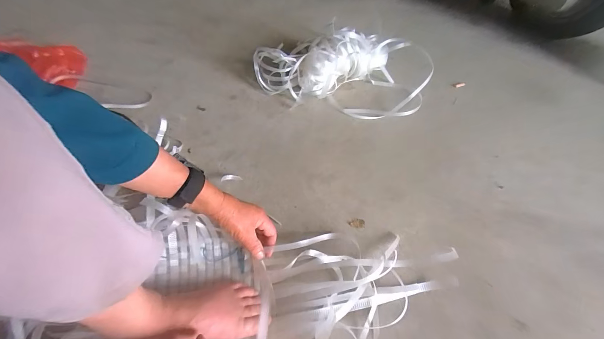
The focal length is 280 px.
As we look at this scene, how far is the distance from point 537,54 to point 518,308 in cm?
97.8

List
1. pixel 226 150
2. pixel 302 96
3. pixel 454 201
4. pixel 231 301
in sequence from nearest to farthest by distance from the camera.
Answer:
pixel 231 301 → pixel 454 201 → pixel 226 150 → pixel 302 96

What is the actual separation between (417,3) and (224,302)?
1.376 metres

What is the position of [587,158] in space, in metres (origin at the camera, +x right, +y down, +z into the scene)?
(0.699, -0.027, 0.681)

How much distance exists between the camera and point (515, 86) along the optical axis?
84.3 cm

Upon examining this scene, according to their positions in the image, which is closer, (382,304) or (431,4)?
(382,304)

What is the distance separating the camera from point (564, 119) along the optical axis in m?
0.760

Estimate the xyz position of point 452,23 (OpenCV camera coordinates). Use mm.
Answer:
(625, -607, 1159)

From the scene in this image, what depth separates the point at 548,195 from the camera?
59.7 cm

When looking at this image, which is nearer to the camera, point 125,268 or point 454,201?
point 125,268

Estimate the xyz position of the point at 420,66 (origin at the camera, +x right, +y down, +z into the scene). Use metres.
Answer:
(0.384, -0.333, 0.903)

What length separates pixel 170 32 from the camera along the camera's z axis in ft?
3.254

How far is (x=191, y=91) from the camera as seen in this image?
2.465 ft

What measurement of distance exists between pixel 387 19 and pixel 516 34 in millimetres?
481

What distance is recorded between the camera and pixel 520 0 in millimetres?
1008

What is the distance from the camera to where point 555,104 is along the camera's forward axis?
2.651ft

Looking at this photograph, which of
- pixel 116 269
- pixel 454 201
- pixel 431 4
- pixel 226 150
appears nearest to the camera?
pixel 116 269

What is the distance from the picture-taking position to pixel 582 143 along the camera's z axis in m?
0.715

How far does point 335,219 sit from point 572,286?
0.420m

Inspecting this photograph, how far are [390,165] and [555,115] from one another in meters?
0.541

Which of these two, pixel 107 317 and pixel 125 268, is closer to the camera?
pixel 125 268

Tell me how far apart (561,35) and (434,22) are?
17.10 inches

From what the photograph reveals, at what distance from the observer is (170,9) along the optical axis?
1096 millimetres
